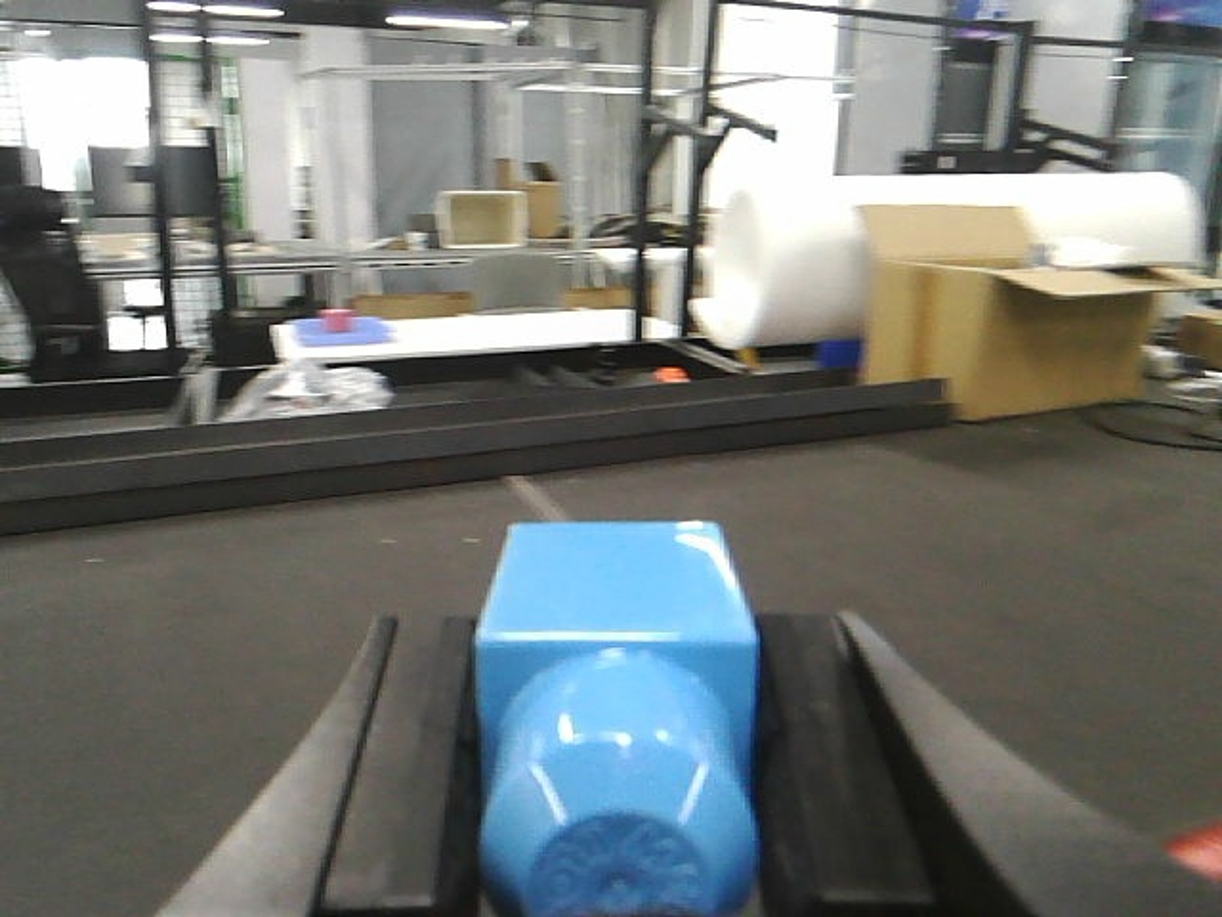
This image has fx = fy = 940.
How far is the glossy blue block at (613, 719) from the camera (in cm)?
9.7
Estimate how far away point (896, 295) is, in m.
1.52
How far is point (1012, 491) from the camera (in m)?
1.22
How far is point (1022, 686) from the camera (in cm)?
78.7
